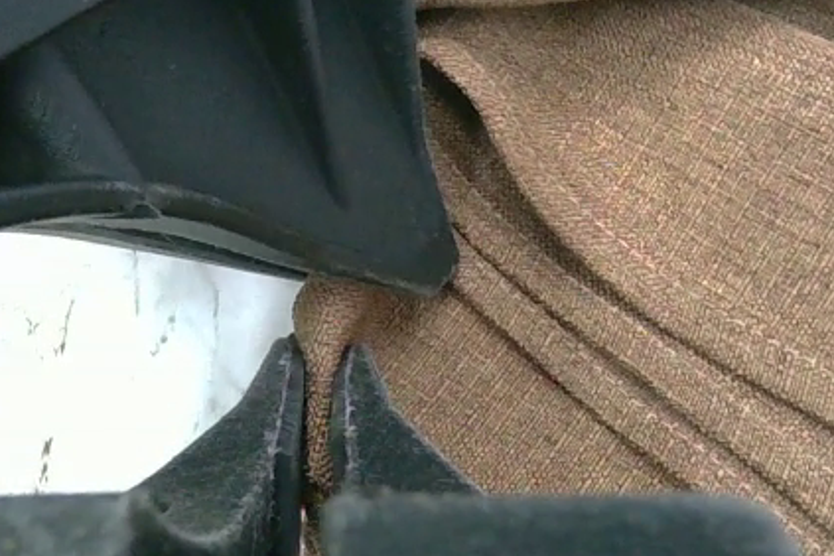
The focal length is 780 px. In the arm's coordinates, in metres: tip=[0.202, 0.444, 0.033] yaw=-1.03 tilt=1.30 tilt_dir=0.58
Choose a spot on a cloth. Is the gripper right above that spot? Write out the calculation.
Cloth: pixel (714, 186)
Where the gripper would land: (332, 363)
Offset right in the image ≈ 0.078 m
Offset up in the image ≈ 0.033 m
Image right, in the arm's axes = (cos(yaw), sin(yaw)) = (cos(-1.03), sin(-1.03)) = (0.515, -0.857)
Image up, in the arm's axes = (-sin(yaw), cos(yaw)) = (0.857, 0.515)
Move = offset right · image right + offset up · image up = 0.078 · (0.515, -0.857) + 0.033 · (0.857, 0.515) = (0.068, -0.050) m
Target = tip + move = (0.202, 0.444) + (0.068, -0.050) = (0.270, 0.394) m
Length of the move = √(0.068² + (-0.050)²) = 0.084 m
Lined up (within 0.02 m)? 0.084 ≥ 0.02, so no
